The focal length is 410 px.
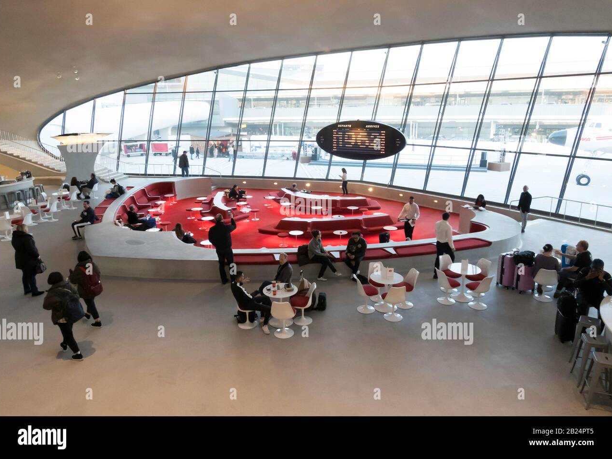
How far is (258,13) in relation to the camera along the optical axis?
38.5 ft

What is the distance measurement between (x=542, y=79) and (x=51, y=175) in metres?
22.8

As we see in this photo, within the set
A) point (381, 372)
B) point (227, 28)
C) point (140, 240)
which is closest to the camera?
point (381, 372)

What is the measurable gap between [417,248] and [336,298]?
9.09ft

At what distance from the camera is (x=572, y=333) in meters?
6.06

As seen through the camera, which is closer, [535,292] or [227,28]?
[535,292]

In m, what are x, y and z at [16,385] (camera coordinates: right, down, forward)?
(-3.74, 2.01, 5.25)

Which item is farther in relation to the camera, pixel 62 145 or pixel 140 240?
pixel 62 145

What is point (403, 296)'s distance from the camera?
674 cm

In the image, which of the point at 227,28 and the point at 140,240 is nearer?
the point at 140,240

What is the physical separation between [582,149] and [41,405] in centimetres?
1473

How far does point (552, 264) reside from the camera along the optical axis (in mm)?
7514

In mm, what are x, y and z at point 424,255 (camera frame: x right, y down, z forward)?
(2699, 596, 9251)

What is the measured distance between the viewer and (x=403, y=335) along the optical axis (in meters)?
6.43

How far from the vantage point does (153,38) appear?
1337 centimetres

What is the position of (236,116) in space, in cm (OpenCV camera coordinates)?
(-369, -600, 2158)

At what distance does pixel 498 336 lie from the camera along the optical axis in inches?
250

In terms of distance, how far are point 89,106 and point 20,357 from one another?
21.6 m

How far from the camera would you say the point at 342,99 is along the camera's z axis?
1950cm

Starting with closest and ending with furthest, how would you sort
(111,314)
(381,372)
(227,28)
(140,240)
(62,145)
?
1. (381,372)
2. (111,314)
3. (140,240)
4. (227,28)
5. (62,145)

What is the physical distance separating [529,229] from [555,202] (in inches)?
125

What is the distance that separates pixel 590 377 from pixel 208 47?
15.9m

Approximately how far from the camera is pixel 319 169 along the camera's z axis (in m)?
24.1
